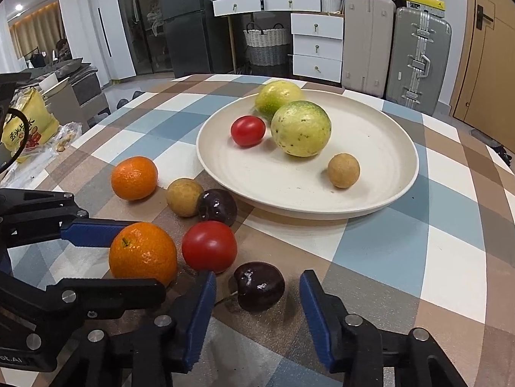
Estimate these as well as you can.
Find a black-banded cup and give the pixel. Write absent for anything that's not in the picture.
absent
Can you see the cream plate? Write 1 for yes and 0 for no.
1
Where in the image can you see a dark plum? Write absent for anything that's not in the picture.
(x=259, y=291)
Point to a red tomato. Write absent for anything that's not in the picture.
(x=210, y=246)
